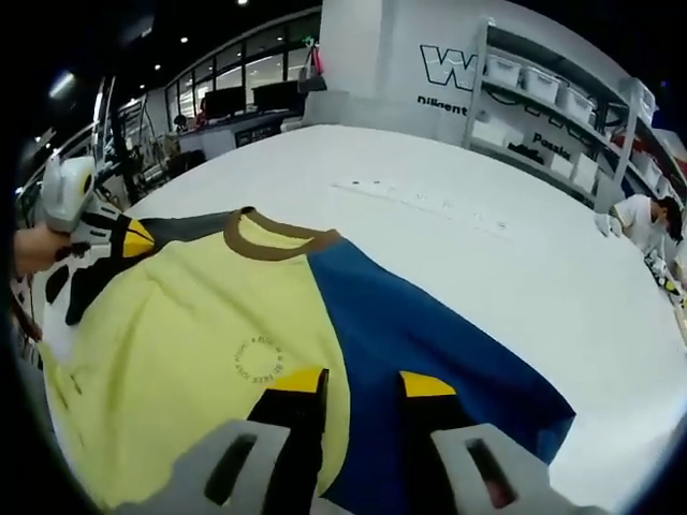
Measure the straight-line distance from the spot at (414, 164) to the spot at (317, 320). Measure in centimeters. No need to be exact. 41 cm
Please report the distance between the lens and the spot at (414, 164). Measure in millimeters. 439 mm
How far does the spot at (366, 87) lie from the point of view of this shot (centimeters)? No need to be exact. 171 cm
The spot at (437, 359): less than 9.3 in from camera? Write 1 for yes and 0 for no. 1
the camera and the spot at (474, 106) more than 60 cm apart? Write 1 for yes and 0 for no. 1
